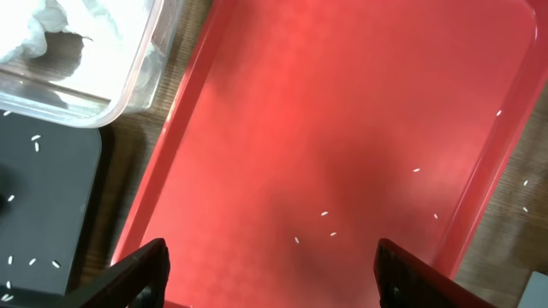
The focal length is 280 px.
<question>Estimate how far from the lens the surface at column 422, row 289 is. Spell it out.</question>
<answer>sixty-six millimetres</answer>
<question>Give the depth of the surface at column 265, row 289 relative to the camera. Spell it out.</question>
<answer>two hundred fifty-five millimetres</answer>
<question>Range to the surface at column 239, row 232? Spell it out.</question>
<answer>two hundred forty-six millimetres</answer>
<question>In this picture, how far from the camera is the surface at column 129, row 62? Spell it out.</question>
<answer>one hundred thirty-three millimetres</answer>
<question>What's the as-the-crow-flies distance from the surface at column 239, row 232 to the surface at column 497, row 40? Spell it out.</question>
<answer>three hundred three millimetres</answer>
